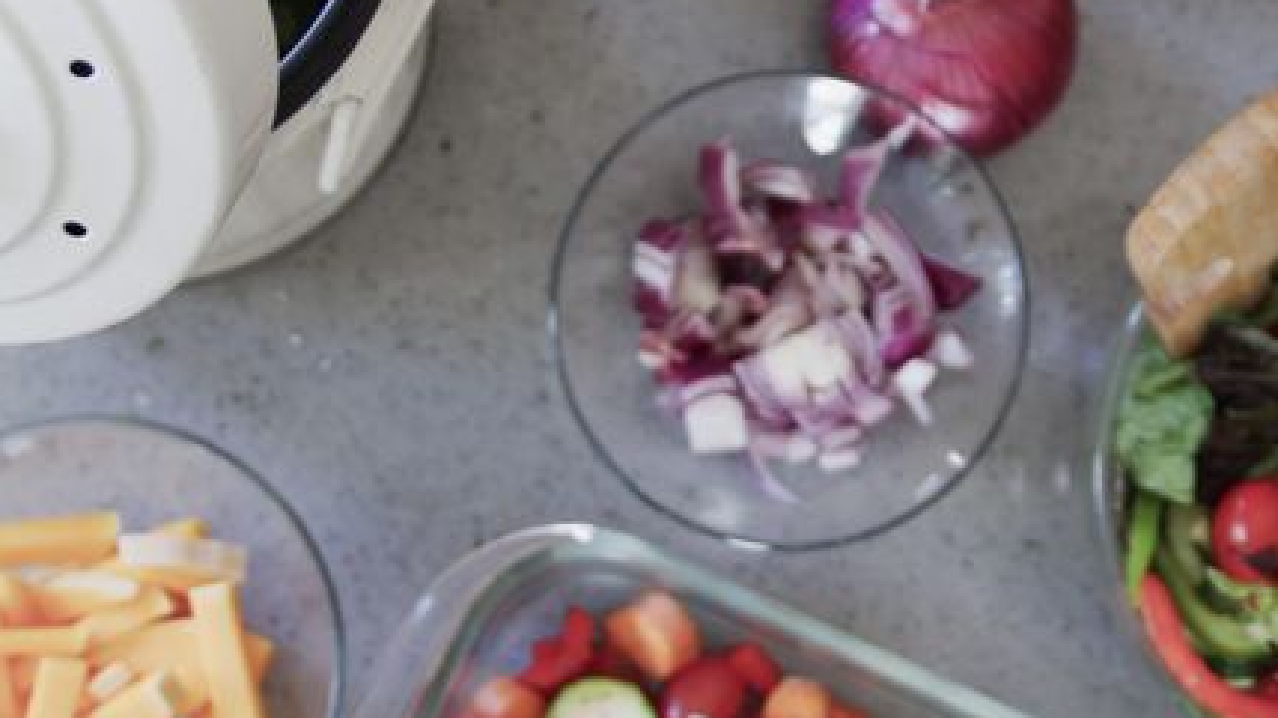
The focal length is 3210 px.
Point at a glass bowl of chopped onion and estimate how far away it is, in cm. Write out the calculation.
Location: (787, 311)
Edges: (585, 183), (990, 442)
Apparent size = sqrt((990 - 585)**2 + (442 - 183)**2) = 481 px
Actual size ~ 15.0 cm
Depth = focal length * actual size / apparent size = 3210 * 15.0 / 481 = 100.1 cm
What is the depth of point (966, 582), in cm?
102.7
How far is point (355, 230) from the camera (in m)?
1.020
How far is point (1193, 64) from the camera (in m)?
1.075
